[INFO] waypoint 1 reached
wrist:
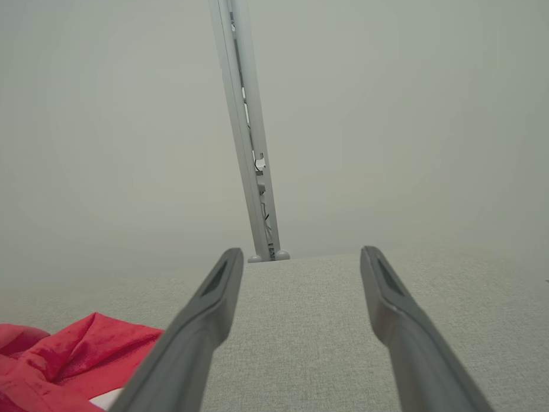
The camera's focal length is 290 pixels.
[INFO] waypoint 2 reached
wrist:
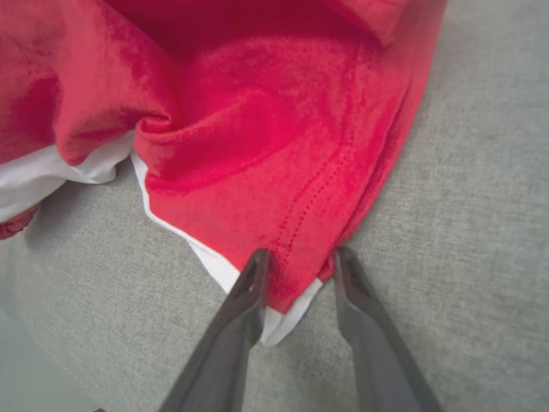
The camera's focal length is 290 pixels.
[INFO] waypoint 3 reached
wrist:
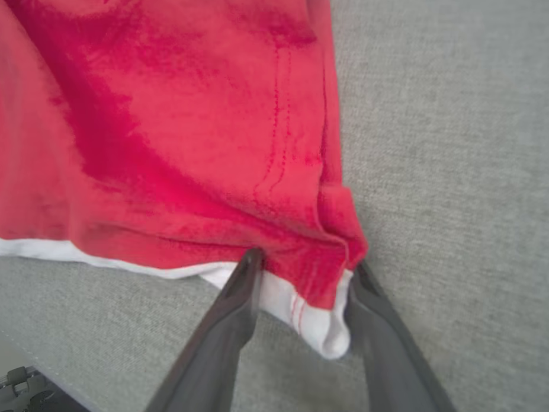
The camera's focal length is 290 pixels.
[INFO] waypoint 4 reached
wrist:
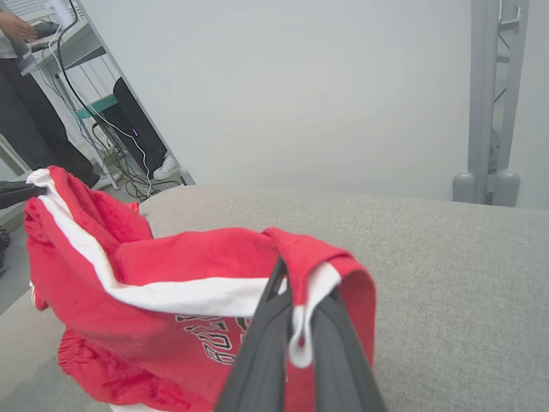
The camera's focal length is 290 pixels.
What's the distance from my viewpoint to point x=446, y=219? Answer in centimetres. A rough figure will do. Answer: 30 centimetres
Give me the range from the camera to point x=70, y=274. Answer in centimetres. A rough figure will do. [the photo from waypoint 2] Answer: 17 centimetres
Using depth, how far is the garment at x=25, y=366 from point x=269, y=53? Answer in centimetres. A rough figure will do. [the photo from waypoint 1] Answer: 64 centimetres
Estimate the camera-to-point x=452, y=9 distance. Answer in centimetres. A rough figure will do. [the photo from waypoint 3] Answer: 10 centimetres
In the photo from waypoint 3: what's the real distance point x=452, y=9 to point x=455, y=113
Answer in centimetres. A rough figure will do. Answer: 4 centimetres
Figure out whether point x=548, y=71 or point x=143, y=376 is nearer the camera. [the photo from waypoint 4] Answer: point x=143, y=376
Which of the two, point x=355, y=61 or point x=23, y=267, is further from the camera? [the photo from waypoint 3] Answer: point x=23, y=267
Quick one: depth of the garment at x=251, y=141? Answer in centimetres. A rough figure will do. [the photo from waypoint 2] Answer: 12 centimetres
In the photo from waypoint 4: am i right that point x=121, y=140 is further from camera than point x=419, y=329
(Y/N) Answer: Y
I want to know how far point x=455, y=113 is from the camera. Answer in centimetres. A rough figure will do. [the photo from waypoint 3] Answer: 9 centimetres
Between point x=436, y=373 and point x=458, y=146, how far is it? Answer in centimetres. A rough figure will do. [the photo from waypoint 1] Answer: 74 centimetres
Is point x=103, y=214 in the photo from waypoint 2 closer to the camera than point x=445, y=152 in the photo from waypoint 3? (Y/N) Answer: N
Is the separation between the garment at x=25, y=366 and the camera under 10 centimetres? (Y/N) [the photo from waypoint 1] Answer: N
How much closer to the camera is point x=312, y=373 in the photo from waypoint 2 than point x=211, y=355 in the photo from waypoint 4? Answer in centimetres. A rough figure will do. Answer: 7 centimetres
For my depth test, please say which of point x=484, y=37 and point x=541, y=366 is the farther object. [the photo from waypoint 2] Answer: point x=484, y=37
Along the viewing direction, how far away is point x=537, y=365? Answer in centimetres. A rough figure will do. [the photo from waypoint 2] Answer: 6 centimetres
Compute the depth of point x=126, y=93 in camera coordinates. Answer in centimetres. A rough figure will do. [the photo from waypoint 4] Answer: 152 centimetres
